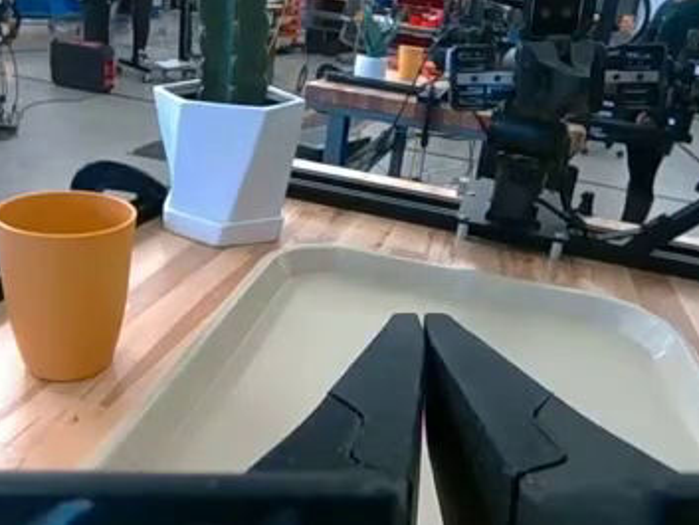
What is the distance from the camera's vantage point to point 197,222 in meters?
0.617

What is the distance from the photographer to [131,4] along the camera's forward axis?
454.1 centimetres

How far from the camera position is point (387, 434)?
0.065m

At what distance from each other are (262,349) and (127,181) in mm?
294

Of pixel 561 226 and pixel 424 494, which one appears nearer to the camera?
pixel 424 494

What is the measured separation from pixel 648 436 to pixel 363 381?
41.0cm

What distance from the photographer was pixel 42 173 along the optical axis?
3.174 m

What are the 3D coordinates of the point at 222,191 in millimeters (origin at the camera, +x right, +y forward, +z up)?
(-117, 597, 67)

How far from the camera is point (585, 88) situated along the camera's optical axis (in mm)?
517

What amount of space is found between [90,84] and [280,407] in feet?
15.904

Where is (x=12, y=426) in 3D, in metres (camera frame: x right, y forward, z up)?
(-0.186, 0.362, -0.091)

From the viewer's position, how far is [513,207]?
72.6 centimetres

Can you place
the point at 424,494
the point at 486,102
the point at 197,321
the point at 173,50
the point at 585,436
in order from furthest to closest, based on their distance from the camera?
1. the point at 173,50
2. the point at 486,102
3. the point at 197,321
4. the point at 424,494
5. the point at 585,436

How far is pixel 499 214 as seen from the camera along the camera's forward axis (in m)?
0.733

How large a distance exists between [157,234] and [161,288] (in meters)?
0.116

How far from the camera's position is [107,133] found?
154.71 inches

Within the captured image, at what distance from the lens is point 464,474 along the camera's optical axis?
0.261 ft

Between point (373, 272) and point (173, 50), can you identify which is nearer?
point (373, 272)

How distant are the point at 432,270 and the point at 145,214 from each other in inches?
11.58

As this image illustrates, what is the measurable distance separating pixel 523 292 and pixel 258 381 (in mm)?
280

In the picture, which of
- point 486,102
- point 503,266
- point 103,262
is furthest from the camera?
point 503,266

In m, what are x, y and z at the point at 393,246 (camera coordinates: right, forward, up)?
(0.047, 0.689, 0.017)
